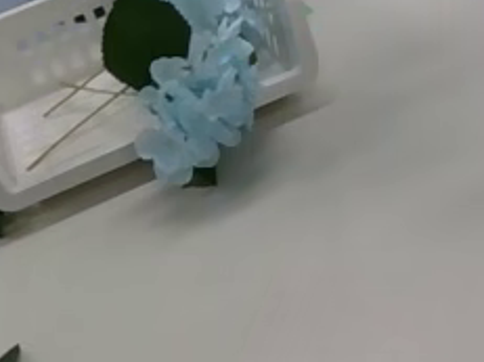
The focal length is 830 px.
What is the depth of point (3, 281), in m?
0.78
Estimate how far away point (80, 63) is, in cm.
102.3
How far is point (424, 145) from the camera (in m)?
0.78
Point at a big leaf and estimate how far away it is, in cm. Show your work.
Position in the image: (139, 30)
Edge pixels: (124, 83), (164, 3)
Size in the image = √((164 − 124)² + (83 − 3)²) = 89 px
Physical size ≈ 8.3 cm
Depth = focal length × physical size ÷ size in the image = 830 × 8.3 ÷ 89 = 77.4 cm
